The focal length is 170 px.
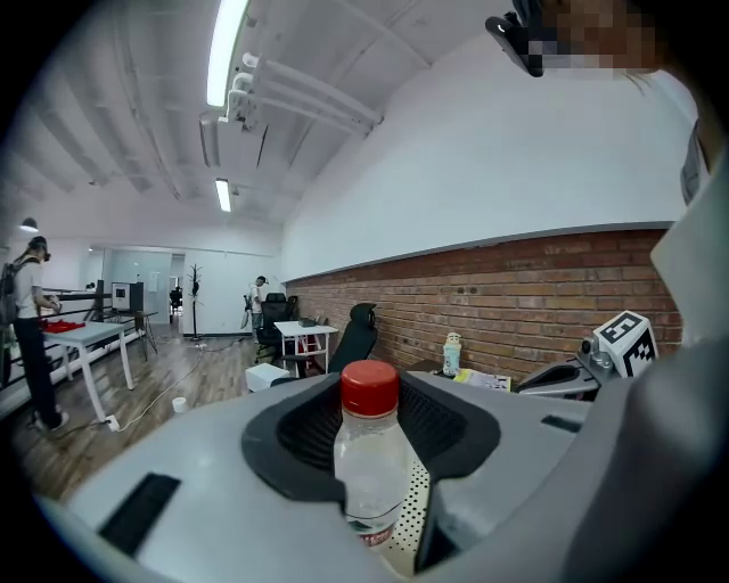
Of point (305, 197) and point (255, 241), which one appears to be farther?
point (255, 241)

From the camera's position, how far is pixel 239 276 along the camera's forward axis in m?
3.776

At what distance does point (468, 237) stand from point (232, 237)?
4965 millimetres

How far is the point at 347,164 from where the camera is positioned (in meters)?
1.705

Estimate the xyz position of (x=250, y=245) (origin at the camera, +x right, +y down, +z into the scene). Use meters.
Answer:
(-3.016, -1.171, 3.932)

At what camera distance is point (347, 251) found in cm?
160.7

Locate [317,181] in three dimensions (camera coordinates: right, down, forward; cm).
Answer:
(-79.0, -177.2, 248.2)

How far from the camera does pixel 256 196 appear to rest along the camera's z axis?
3.071 metres

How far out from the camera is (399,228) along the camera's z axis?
110.4 centimetres

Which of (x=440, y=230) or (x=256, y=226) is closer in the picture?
(x=440, y=230)

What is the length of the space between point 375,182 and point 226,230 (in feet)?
14.052

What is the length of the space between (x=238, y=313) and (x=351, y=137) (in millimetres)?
4388

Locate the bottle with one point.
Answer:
(367, 457)

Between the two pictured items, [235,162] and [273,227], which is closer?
[235,162]

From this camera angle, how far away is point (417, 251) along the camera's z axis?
0.988 metres

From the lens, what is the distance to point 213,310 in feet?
10.986

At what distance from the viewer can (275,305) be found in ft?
9.760

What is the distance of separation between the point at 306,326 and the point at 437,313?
5.154 ft
